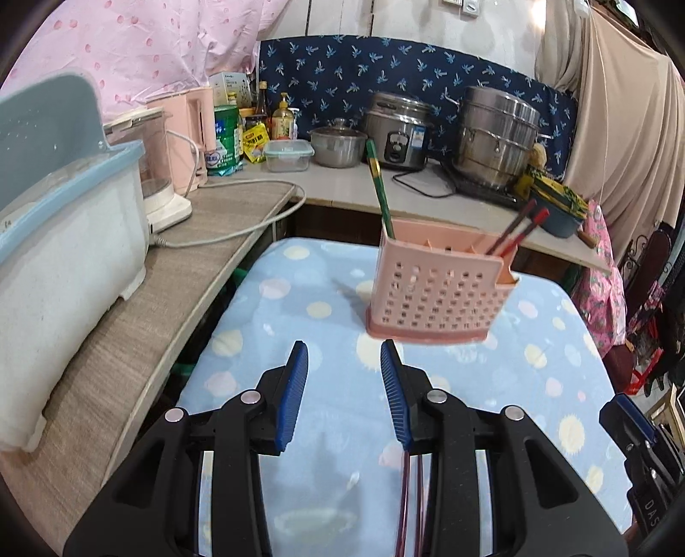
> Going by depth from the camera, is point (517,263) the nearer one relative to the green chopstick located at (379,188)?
No
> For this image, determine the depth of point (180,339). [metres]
0.236 metres
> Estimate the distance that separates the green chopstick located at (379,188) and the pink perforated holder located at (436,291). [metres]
0.131 metres
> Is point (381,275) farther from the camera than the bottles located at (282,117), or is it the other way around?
The bottles located at (282,117)
